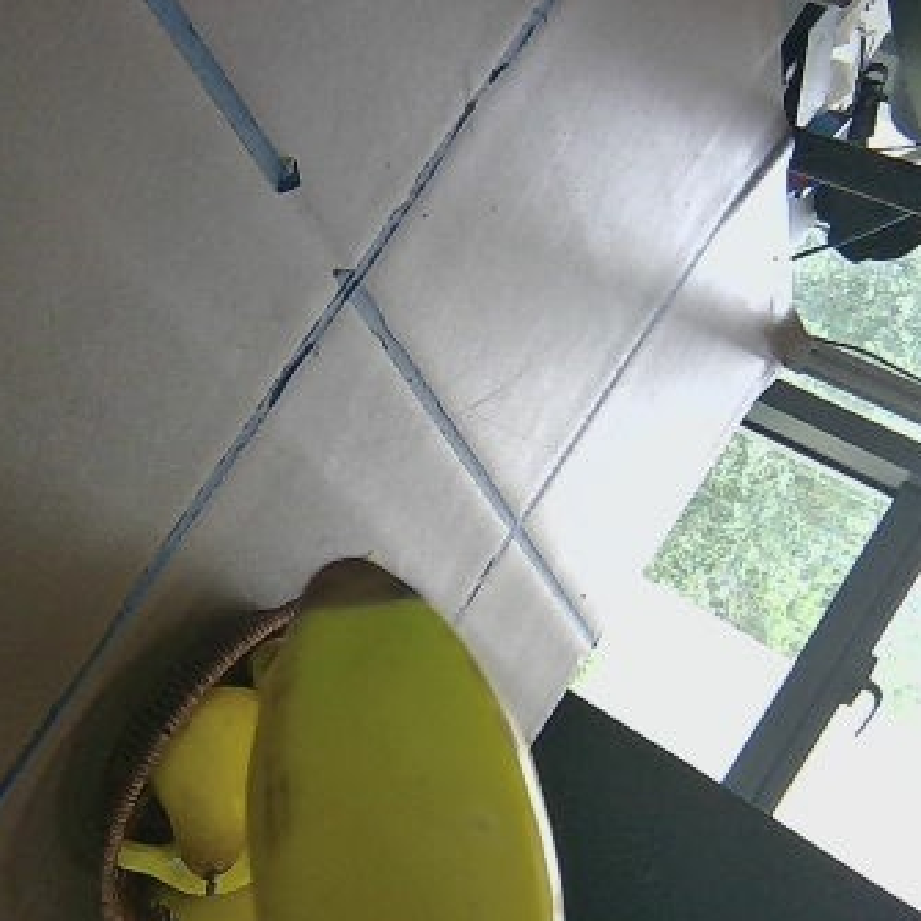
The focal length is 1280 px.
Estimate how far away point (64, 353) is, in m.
0.51
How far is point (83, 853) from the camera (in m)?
0.71
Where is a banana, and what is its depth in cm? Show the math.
Position in the image: (400, 839)
Opposite edges: (258, 874), (548, 843)
Size in the image = √((548 - 258)² + (874 - 843)²) = 292 px
True size ≈ 3.2 cm
Depth = focal length · true size / size in the image = 1280 · 3.2 / 292 = 14.0 cm
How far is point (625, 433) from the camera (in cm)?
110.2
